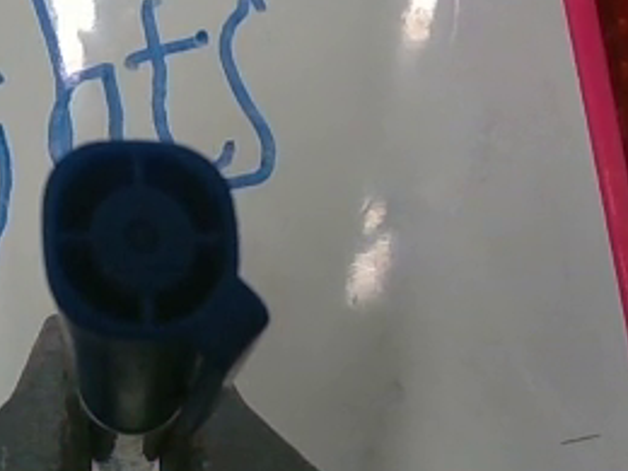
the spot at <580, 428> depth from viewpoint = 221 mm
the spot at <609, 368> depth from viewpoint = 220 mm
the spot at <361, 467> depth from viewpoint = 214 mm
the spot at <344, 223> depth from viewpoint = 205 mm
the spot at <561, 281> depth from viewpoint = 214 mm
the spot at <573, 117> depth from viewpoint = 208 mm
